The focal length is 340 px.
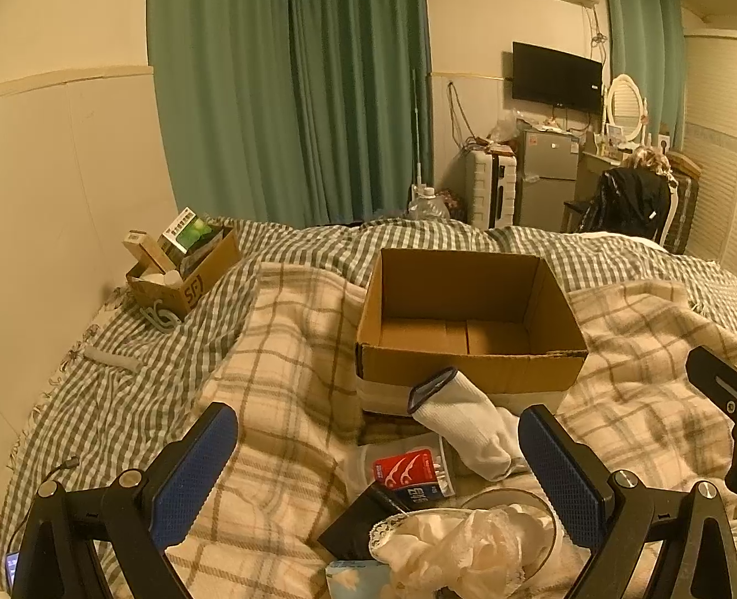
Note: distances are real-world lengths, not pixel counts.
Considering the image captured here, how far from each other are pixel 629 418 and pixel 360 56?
8.086 ft

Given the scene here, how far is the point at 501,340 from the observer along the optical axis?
0.43m

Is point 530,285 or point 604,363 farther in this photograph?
point 530,285

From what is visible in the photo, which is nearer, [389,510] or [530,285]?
[389,510]

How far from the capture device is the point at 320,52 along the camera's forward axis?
6.257 feet

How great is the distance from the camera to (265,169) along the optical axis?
162.7cm

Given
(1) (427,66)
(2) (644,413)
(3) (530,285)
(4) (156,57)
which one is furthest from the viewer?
(1) (427,66)

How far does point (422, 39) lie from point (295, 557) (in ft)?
8.37

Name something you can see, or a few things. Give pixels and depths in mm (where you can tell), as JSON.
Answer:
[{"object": "grey stick", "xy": [109, 360], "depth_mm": 455}, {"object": "small cardboard box", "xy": [181, 267], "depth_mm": 558}, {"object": "red floss-pick pack", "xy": [413, 471], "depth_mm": 243}, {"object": "white bowl", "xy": [524, 517]}, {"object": "blue tissue pack", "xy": [374, 594], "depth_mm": 157}, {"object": "white sock", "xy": [467, 428], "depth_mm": 253}]

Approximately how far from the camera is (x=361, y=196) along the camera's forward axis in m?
2.46

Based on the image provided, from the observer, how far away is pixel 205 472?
7.7 centimetres

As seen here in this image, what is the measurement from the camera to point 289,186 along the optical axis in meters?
1.98

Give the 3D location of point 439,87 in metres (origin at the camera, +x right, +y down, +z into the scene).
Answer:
(0.476, -1.449, 1.980)

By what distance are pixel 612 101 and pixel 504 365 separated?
8.876 ft

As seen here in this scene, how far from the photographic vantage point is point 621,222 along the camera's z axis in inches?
48.21

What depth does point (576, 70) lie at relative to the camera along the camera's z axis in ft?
5.48

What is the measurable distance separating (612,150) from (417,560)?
267.0 centimetres

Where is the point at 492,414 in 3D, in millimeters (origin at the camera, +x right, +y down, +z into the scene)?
(104, 97, 262)
